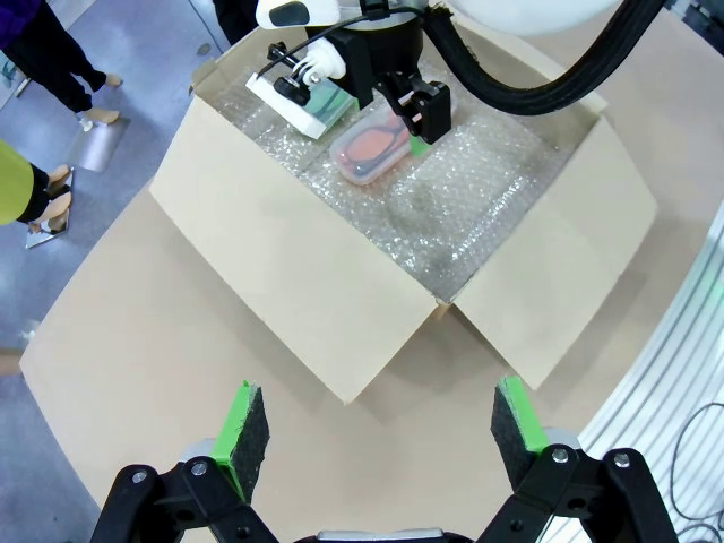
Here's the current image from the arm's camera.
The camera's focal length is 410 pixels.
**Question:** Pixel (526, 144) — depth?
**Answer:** about 17.0 inches

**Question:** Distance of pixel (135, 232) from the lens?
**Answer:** about 19.1 inches

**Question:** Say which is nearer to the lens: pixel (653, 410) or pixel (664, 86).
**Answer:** pixel (653, 410)

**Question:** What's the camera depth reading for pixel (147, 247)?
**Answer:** about 18.8 inches

